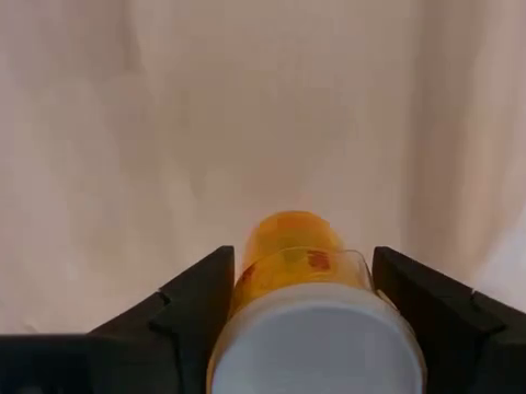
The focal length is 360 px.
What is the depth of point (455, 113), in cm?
16.4
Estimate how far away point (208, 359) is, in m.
0.076
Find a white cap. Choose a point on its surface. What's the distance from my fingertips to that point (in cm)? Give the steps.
Where the fingertips would meet: pixel (308, 260), depth ≈ 10.9 cm
White cap: pixel (317, 339), depth ≈ 7.1 cm
Ahead = object depth - fingertip depth = 7.1 - 10.9 = -3.8 cm
Right of the fingertips ≈ -0.2 cm
Down from the fingertips ≈ 0.9 cm
Straight-line distance = √(ahead² + right² + down²) = √((-3.8)² + (-0.2)² + 0.9²) = 3.9 cm
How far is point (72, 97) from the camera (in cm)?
13.9
